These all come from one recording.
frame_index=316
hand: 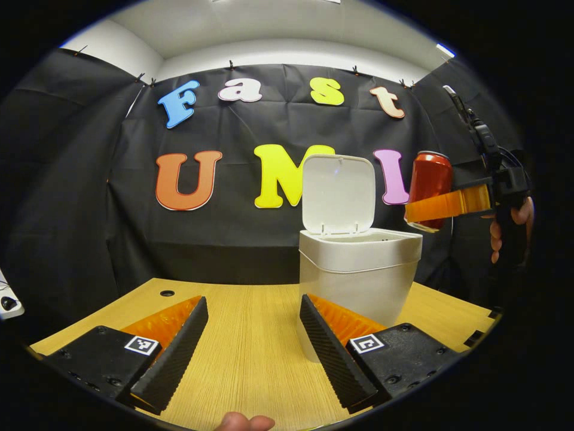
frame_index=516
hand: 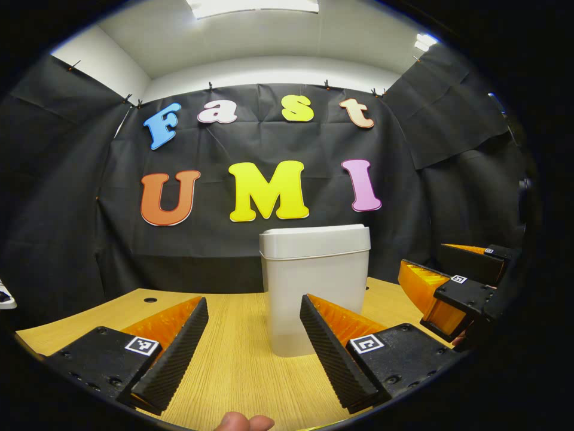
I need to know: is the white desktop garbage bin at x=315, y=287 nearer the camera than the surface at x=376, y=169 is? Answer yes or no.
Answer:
Yes
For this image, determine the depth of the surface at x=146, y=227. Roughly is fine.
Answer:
0.65 meters
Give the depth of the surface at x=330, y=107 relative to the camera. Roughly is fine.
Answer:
0.96 meters
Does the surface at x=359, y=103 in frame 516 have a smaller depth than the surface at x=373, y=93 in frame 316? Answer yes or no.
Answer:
No
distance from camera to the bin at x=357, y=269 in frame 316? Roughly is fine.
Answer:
0.23 meters
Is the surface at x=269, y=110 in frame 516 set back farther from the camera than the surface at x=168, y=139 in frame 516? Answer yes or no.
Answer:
Yes
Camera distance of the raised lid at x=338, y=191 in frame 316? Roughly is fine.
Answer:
0.41 meters
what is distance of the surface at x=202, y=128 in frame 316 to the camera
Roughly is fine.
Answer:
0.69 meters
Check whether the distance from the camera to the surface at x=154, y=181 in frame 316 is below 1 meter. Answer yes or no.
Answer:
Yes
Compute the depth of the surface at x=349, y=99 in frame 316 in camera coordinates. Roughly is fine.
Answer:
0.81 meters
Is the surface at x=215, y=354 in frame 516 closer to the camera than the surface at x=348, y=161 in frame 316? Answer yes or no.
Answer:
Yes
